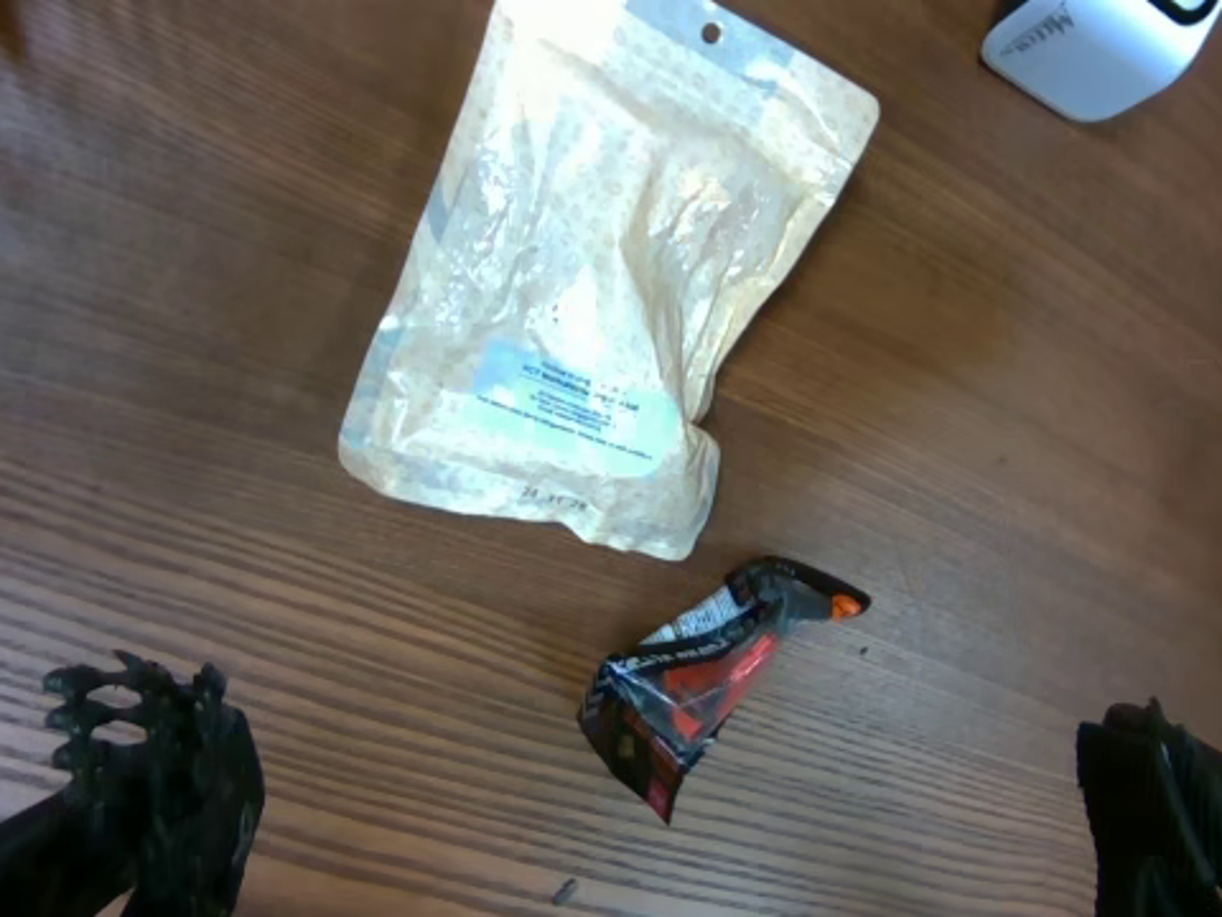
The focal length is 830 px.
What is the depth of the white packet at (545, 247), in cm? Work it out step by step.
Physical size ≈ 13.4 cm
Opposite edges: (427, 204), (747, 322)
Size in the image = √((747 - 427)² + (322 - 204)²) = 341 px
Depth = focal length · physical size / size in the image = 830 · 13.4 / 341 = 32.6 cm
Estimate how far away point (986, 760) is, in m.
0.439
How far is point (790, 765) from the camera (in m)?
0.393
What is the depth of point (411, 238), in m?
0.317
